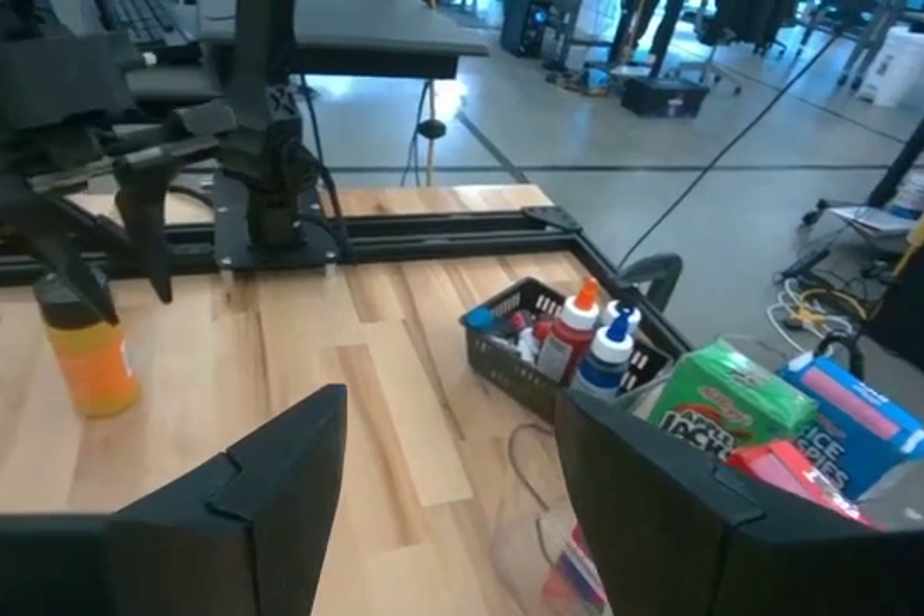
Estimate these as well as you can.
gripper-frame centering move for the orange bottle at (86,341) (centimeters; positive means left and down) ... [+23.3, +9.6]
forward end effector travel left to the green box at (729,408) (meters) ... 0.214
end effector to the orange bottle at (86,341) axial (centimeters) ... 24.9
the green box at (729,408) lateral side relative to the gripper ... right
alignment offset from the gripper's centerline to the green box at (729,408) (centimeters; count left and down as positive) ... [-19.3, +12.7]
